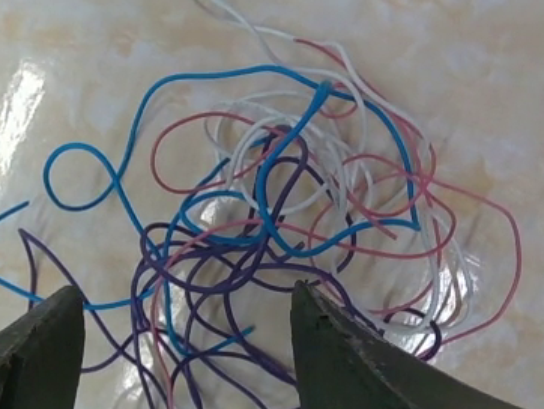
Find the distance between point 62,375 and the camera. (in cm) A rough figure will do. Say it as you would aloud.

Twelve centimetres.

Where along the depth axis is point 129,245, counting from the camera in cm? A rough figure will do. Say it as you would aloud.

Twenty-two centimetres.

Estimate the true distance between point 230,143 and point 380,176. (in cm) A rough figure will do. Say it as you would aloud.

Five centimetres.

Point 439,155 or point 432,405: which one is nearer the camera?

Point 432,405.

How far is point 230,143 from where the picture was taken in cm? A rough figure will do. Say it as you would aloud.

Twenty-two centimetres.

